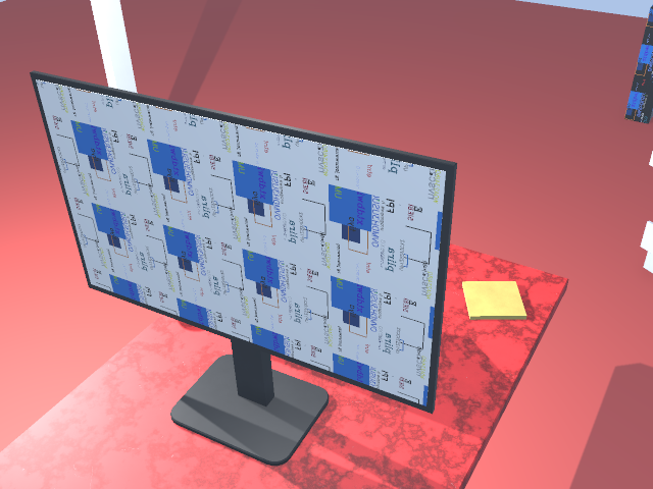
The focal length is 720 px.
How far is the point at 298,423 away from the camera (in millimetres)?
1129

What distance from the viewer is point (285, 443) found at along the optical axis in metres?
1.097

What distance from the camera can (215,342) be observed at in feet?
4.264

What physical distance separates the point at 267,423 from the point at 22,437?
38.7cm

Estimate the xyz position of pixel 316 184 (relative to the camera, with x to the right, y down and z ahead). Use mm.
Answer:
(-11, -70, 847)

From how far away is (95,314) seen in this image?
2505 mm

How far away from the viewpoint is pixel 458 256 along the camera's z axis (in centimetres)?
149.8

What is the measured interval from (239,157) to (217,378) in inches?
18.72

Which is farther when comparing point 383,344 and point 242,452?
point 242,452

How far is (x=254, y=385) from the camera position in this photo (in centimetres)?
114.3

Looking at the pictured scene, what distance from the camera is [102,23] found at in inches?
107.31

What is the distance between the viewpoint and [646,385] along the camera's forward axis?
7.124 ft

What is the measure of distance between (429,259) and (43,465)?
68.5cm

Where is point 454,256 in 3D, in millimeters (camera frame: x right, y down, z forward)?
(267, 24, 1498)

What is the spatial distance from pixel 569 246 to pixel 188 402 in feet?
6.548

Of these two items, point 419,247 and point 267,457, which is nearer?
point 419,247

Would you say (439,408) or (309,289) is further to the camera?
(439,408)
